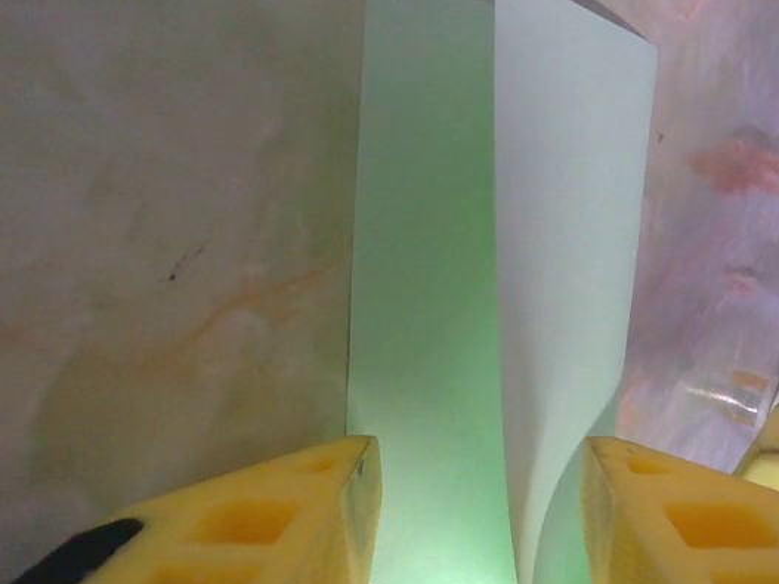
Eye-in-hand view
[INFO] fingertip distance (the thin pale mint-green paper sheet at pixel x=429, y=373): 0.6 inches
